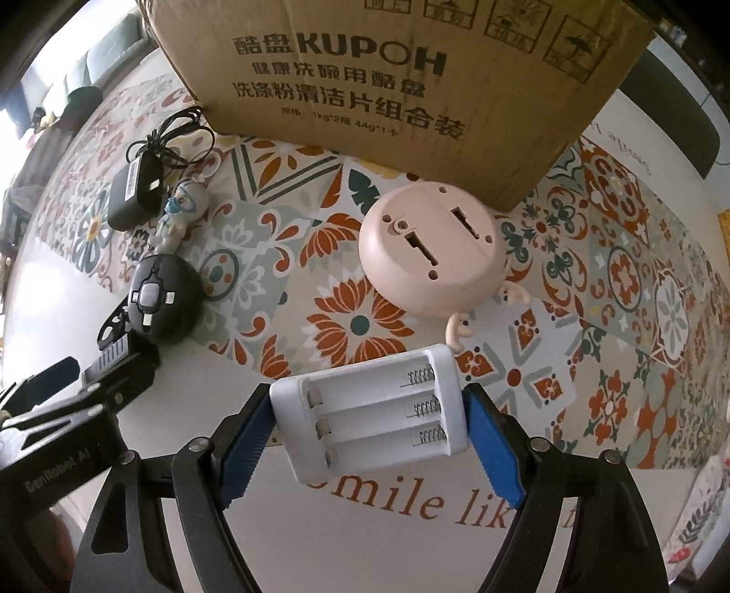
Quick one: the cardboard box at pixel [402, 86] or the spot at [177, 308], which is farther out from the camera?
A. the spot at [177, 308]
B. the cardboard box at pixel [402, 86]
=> A
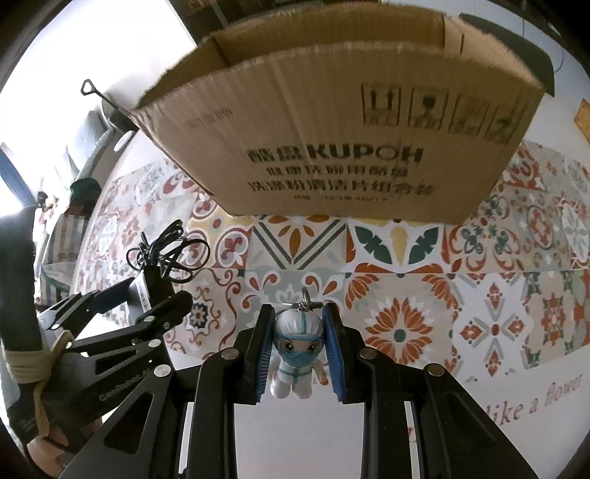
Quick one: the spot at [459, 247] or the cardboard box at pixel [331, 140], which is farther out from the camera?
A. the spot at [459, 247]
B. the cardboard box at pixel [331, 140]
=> A
